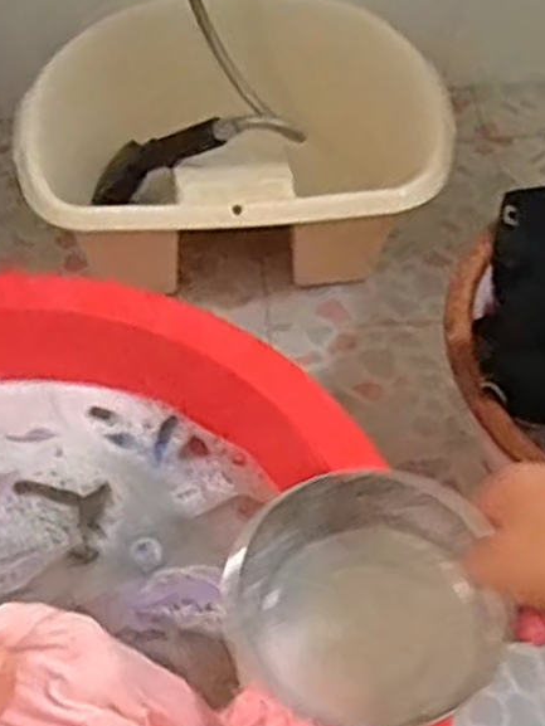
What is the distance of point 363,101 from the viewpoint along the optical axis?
3.743 feet

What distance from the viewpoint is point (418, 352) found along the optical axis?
1.040 meters

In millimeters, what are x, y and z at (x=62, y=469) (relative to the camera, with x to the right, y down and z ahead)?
(-189, 96, 836)

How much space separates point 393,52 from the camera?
1083 millimetres

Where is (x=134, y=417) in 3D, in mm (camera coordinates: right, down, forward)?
(-129, 51, 874)

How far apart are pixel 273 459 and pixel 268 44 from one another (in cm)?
57.0

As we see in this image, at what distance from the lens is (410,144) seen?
1.124m

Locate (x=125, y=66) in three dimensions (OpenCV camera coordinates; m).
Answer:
(-0.165, -0.323, 1.075)

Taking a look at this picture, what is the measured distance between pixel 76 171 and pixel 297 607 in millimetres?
726

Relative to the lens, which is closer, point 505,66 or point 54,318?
point 54,318

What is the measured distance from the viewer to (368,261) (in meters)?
1.035

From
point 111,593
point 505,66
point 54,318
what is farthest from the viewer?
point 505,66

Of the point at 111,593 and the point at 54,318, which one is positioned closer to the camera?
the point at 111,593

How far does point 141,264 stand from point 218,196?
0.135 m

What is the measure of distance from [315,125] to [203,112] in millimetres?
161

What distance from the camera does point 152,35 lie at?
1067 mm

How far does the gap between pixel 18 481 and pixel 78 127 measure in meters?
0.452

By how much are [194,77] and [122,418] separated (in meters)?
0.426

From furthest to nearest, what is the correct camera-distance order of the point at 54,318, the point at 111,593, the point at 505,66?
the point at 505,66 > the point at 54,318 > the point at 111,593

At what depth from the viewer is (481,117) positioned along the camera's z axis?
1.263 metres

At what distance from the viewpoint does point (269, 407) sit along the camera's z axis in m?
0.790

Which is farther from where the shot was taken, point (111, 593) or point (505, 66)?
point (505, 66)

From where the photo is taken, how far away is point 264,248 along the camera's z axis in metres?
1.076
